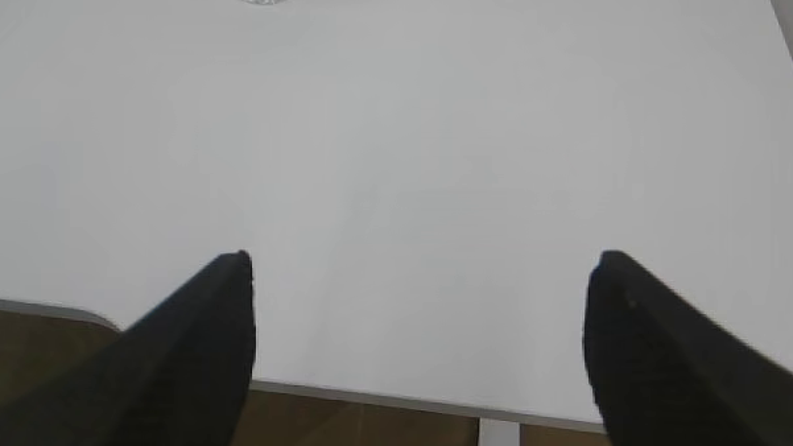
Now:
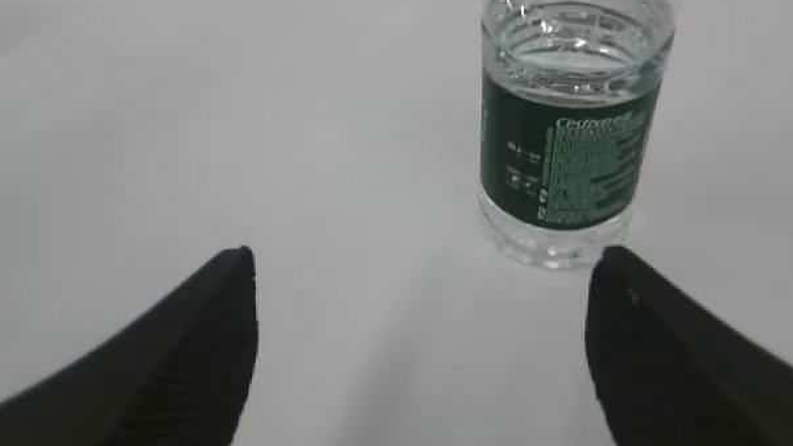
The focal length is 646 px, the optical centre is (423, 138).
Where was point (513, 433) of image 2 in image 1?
[249, 64]
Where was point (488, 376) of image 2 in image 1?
[237, 48]
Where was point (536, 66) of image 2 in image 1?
out of view
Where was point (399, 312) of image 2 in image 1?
[190, 29]
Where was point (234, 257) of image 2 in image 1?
on the gripper
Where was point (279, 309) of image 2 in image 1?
[125, 35]
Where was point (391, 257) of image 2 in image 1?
[181, 7]
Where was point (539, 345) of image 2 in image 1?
[260, 33]
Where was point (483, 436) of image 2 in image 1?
[236, 67]
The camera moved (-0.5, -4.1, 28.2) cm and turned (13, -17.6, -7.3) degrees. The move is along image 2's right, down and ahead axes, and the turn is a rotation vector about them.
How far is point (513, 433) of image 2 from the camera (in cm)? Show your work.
Same point in image 1: (249, 64)
Lens distortion: small
Corrected for the turn = (249, 64) rotated by (-13, 17.6, 7.3) degrees = (453, 204)
Parallax in y = 204 - 433 = -229 px
Pixels from centre = 204 - 138 = 66 px
Depth = (focal length * move down - pixels from centre * move ahead) / parallax = (646 * (-4.1) - 66 * 28.2) / (-229) = (-2648.6 - 1861.2) / (-229) = -4509.8 / (-229) = 19.7 cm
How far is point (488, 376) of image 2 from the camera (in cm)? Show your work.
Same point in image 1: (237, 48)
Lens distortion: small
Corrected for the turn = (237, 48) rotated by (-13, 17.6, 7.3) degrees = (444, 187)
Parallax in y = 187 - 376 = -189 px
Pixels from centre = 187 - 138 = 49 px
Depth = (focal length * move down - pixels from centre * move ahead) / parallax = (646 * (-4.1) - 49 * 28.2) / (-189) = (-2648.6 - 1381.8) / (-189) = -4030.4 / (-189) = 21.3 cm
